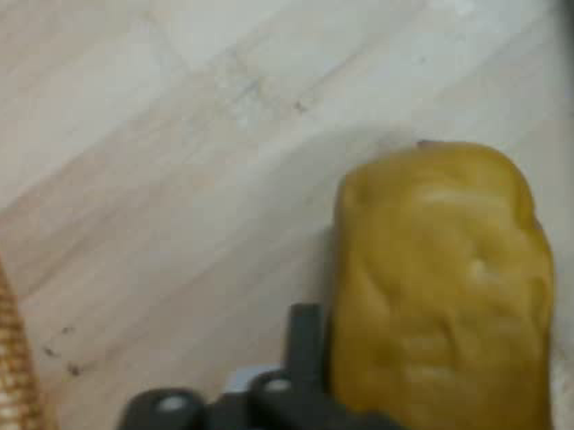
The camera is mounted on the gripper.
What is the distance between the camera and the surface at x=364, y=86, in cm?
24.1 cm
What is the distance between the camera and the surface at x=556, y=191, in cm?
23.9 cm
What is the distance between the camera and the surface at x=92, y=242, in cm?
23.9 cm
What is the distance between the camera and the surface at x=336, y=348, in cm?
19.5 cm
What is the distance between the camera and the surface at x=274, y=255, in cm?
23.9 cm
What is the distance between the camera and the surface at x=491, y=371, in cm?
18.9 cm
